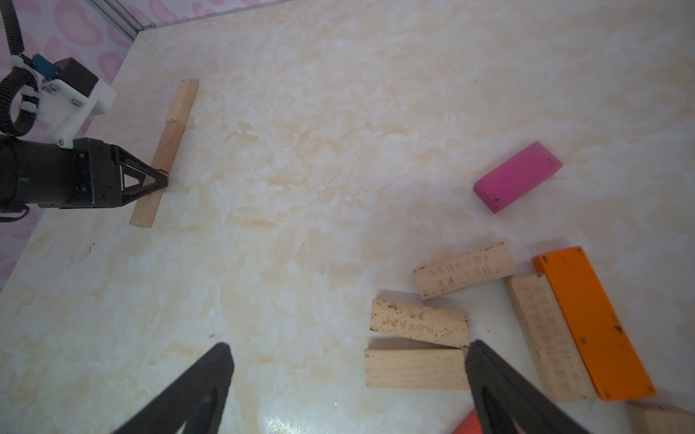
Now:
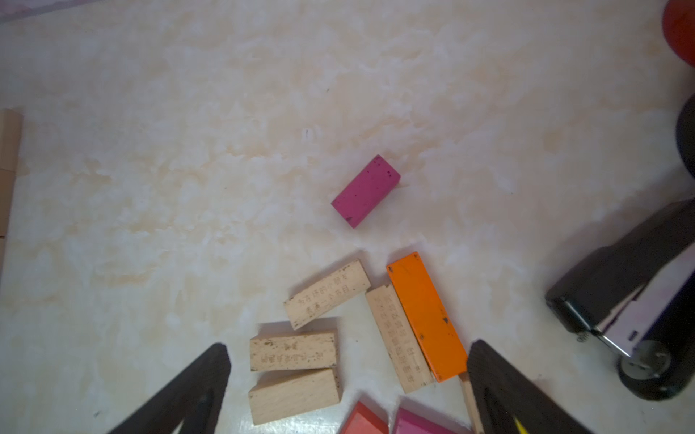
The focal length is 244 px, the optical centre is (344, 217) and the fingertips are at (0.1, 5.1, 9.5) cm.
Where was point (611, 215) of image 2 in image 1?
out of view
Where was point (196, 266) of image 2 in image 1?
[322, 223]
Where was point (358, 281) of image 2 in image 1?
[502, 265]
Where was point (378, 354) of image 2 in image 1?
[515, 350]
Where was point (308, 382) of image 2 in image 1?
[433, 357]
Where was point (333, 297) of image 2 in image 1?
[471, 276]
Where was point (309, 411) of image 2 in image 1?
[431, 388]
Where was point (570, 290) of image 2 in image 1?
out of view
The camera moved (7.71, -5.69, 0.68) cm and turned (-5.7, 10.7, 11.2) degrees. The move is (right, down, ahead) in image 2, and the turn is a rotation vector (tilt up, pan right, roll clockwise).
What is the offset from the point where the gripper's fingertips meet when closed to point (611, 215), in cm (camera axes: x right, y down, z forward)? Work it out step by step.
In image 1: out of view, so can't triangulate
Estimated depth ≈ 19.5 cm
Right of the camera = (x − centre x) × depth ÷ focal length = (611 − 344) × 19.5 ÷ 244 = 21.3 cm
Down from the camera = (y − centre y) × depth ÷ focal length = (215 − 217) × 19.5 ÷ 244 = -0.2 cm
Offset = (right, down, depth) − fingertips = (21.3, -0.2, 19.5) − (0.1, 5.1, 9.5) = (21.2, -5.3, 10.0) cm
Would closing now pinch that exact spot? no
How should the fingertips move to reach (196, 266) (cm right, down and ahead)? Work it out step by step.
In image 1: (322, 223)
Lens distortion: small
With the camera's turn undone = (322, 223) rotated by (5.7, -10.7, -11.2) degrees = (274, 207)
Disparity in x = 274 − 196 = 78 px
Pixels from centre = 274 − 344 = -70 px
Depth = (focal length × move right − pixels from centre × move ahead) ÷ disparity = (244 × 7.71 − (-70) × 0.68) ÷ 78 = (1881.24 − (-47.6)) ÷ 78 = 1928.84 ÷ 78 = 24.7 cm
Right of the camera ≈ -15.0 cm
Down from the camera ≈ 4.7 cm
Offset = (right, down, depth) − fingertips = (-15.0, 4.7, 24.7) − (0.1, 5.1, 9.5) = (-15.1, -0.4, 15.2) cm
Would closing now pinch that exact spot? no
